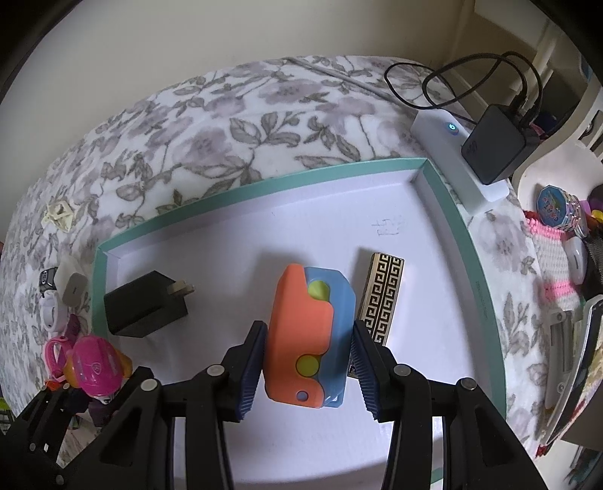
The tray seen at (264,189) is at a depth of 15 centimetres.
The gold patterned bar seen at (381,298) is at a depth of 14 centimetres.
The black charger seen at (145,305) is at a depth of 12 centimetres.
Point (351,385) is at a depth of 14 centimetres.
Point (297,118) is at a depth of 20 centimetres.
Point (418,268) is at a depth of 16 centimetres.
